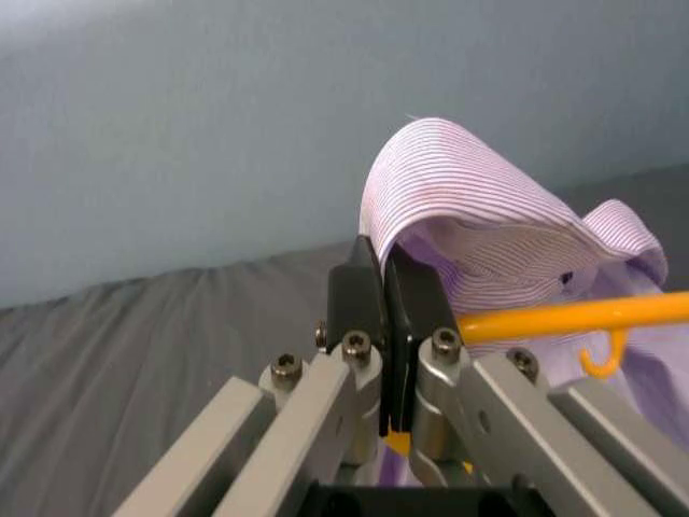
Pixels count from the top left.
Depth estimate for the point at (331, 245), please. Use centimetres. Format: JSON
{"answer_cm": 63.5}

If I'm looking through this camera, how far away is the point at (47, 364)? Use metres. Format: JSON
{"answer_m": 0.535}

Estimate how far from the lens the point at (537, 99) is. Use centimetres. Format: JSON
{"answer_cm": 53.7}

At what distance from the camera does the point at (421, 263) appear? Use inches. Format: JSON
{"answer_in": 4.7}

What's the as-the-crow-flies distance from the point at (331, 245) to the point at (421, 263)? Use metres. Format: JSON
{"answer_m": 0.518}

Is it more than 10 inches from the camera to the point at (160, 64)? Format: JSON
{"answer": true}

